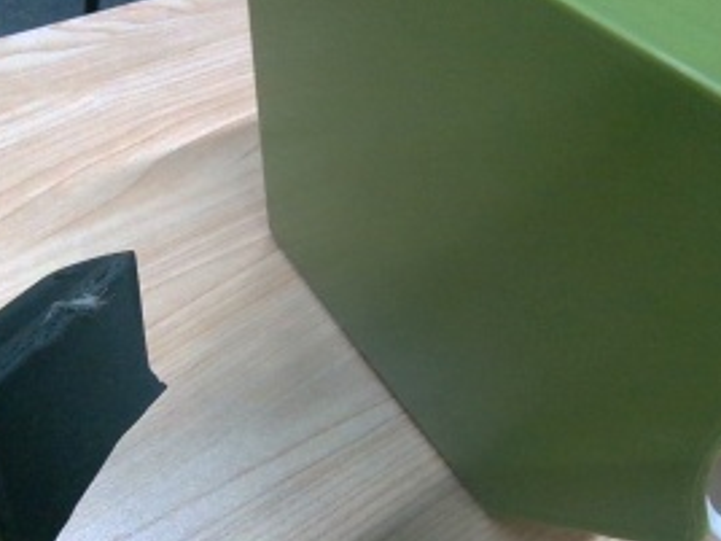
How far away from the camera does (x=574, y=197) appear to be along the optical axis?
8.3 centimetres

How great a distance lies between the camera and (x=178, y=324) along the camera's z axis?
0.620 ft

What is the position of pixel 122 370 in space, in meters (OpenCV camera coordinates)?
(-0.034, 0.014, 0.083)

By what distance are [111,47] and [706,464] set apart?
0.298 m

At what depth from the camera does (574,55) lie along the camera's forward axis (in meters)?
0.073

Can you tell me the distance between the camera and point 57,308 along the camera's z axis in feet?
0.242

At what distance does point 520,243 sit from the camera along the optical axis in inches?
3.82

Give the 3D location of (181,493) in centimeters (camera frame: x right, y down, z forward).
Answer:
(-4.8, 6.0, 15.7)

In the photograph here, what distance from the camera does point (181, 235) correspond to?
21.2 centimetres

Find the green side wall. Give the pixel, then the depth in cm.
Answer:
(547, 246), 9.2 cm

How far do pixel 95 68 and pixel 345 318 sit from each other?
0.186 metres

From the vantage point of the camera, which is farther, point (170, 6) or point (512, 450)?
point (170, 6)

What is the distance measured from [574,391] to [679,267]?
35 mm

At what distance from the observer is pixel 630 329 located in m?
0.084

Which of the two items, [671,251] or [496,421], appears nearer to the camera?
[671,251]

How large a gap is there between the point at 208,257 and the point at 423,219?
0.110 metres

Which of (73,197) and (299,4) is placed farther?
(73,197)

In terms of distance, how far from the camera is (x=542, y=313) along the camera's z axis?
0.099 m
